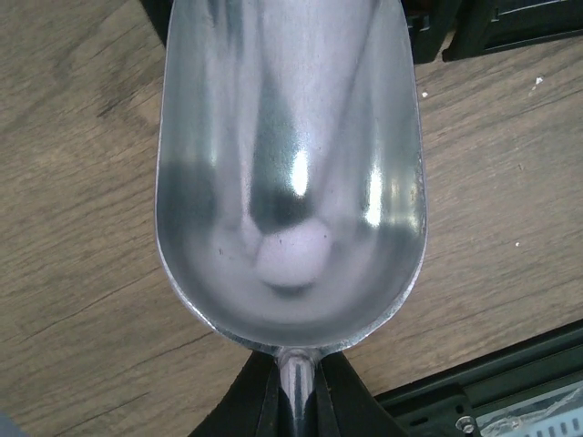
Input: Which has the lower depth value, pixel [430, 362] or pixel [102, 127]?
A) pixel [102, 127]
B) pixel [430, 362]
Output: A
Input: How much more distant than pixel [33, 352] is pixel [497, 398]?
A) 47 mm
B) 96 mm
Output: A
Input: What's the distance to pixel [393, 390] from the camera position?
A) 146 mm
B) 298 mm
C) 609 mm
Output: B
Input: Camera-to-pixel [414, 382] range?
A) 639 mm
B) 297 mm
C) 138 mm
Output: B
